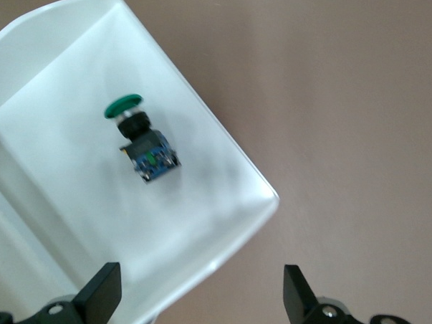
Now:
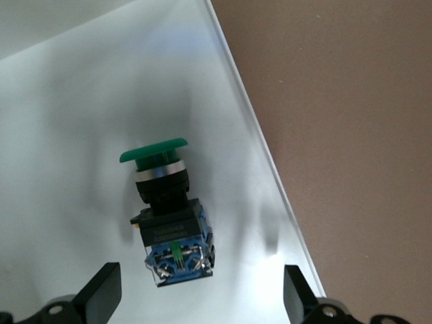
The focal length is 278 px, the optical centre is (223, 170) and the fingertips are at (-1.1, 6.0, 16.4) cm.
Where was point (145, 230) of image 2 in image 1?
[129, 150]
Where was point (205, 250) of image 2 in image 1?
[168, 153]
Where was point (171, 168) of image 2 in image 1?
[134, 110]
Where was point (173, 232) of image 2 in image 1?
[145, 146]
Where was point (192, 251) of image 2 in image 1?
[159, 155]
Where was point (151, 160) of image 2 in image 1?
[122, 109]
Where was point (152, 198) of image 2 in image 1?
[128, 131]
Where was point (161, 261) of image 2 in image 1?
[143, 167]
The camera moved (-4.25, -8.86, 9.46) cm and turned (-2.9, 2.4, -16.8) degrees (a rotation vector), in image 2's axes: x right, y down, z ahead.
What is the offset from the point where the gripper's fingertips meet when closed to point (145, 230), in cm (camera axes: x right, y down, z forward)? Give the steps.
Same point in image 1: (129, 150)
Lens distortion: small
Without the rotation = (129, 150) rotated by (2.9, -2.4, 16.8) degrees = (127, 107)
Disparity in y = 107 - 230 = -123 px
Pixels from centre = 107 - 170 = -63 px
Depth = (focal length × move down - pixels from centre × move ahead) / disparity = (278 × (-8.86) - (-63) × 9.46) / (-123) = (-2463.08 - (-595.98)) / (-123) = -1867.1 / (-123) = 15.2 cm
Right of the camera = (x - centre x) × depth / focal length = (145 - 223) × 15.2 / 278 = -4.3 cm
Down from the camera = (y - centre y) × depth / focal length = (230 - 170) × 15.2 / 278 = 3.3 cm
Offset = (right, down, depth) - fingertips = (-4.3, 3.3, 15.2) - (-1.1, 6.0, 16.4) = (-3.2, -2.7, -1.2) cm
Between the fingers? no
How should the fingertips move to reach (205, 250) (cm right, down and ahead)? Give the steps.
Same point in image 1: (168, 153)
Lens distortion: small
Without the rotation = (168, 153) rotated by (2.9, -2.4, 16.8) degrees = (165, 122)
Disparity in y = 122 - 250 = -128 px
Pixels from centre = 122 - 170 = -48 px
Depth = (focal length × move down - pixels from centre × move ahead) / disparity = (278 × (-8.86) - (-48) × 9.46) / (-128) = (-2463.08 - (-454.08)) / (-128) = -2009 / (-128) = 15.7 cm
Right of the camera = (x - centre x) × depth / focal length = (205 - 223) × 15.7 / 278 = -1.0 cm
Down from the camera = (y - centre y) × depth / focal length = (250 - 170) × 15.7 / 278 = 4.5 cm
Offset = (right, down, depth) - fingertips = (-1.0, 4.5, 15.7) - (-1.1, 6.0, 16.4) = (0.1, -1.5, -0.7) cm
Between the fingers? maybe
